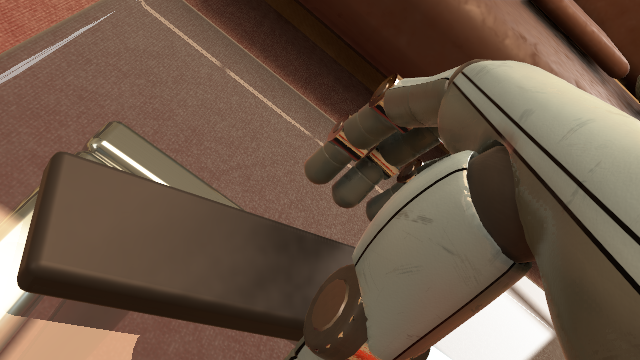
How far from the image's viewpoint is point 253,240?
0.21 metres

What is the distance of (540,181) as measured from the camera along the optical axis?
0.09 m

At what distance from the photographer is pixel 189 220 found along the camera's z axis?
196mm

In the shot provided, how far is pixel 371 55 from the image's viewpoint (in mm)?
1182

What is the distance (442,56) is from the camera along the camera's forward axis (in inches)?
44.27

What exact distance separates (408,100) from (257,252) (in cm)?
8.3

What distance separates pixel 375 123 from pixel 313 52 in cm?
130.5

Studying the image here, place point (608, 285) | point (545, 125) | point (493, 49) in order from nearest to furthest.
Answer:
point (608, 285) < point (545, 125) < point (493, 49)

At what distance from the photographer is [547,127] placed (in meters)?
0.10

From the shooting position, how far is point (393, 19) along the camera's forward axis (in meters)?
1.10

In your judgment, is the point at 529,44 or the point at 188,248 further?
the point at 529,44

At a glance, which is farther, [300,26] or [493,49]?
[300,26]

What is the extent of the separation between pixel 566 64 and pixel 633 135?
1.30 metres

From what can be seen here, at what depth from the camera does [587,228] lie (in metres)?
0.07

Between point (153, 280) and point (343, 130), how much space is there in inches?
3.99

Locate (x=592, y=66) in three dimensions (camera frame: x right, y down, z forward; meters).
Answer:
(0.836, -0.348, 1.620)

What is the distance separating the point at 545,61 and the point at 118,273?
116.2 cm

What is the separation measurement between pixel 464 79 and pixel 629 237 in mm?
82

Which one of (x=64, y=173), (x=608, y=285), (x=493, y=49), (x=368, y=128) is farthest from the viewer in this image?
(x=493, y=49)

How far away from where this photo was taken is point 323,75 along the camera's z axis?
1.42 metres

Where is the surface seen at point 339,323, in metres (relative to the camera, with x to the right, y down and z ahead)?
(0.004, 0.032, 0.118)

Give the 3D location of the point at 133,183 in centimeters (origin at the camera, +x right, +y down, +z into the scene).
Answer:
(-6.7, 0.1, 19.0)

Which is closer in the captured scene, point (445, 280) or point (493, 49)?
point (445, 280)
